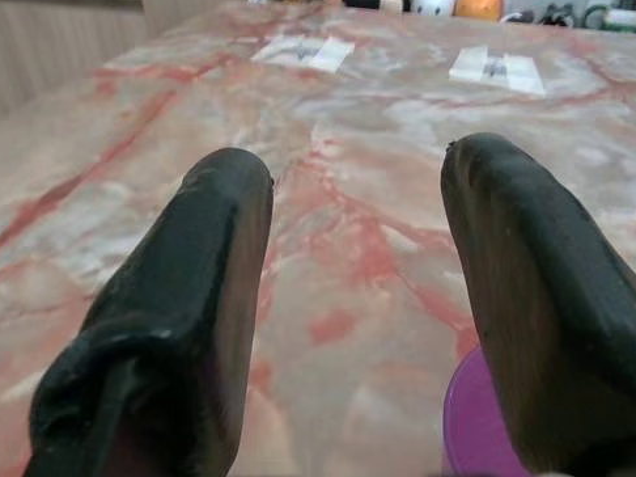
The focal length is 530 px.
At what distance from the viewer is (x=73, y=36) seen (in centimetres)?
96.3

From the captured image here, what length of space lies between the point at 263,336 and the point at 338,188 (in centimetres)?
14.5

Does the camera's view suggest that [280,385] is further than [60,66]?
No

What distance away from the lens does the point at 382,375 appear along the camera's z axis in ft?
0.807

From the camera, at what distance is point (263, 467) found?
212 millimetres

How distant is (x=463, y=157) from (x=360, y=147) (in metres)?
0.344

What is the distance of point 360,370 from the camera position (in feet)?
0.817

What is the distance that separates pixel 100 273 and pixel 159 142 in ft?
0.549

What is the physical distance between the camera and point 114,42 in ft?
3.086

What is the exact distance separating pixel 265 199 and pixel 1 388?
21.5 centimetres

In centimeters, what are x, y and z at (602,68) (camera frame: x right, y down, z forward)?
(33.2, -19.8, 59.9)

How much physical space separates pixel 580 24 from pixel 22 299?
138.7 centimetres

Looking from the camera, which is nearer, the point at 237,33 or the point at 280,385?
the point at 280,385

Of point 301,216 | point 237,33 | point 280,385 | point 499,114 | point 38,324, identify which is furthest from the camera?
point 237,33

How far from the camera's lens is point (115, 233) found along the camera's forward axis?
0.342m

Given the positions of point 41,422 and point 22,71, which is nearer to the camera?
point 41,422

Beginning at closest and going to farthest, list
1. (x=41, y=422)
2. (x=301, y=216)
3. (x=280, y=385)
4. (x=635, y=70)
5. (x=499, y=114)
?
(x=41, y=422)
(x=280, y=385)
(x=301, y=216)
(x=499, y=114)
(x=635, y=70)

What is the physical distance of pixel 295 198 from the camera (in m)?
0.369

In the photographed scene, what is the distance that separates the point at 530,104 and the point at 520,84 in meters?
0.057

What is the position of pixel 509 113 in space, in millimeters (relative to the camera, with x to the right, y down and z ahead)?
(180, -118, 488)

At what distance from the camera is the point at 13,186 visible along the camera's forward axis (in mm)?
391

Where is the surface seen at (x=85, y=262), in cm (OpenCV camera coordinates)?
(-13.7, 1.4, 32.0)

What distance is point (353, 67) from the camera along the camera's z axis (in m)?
0.598
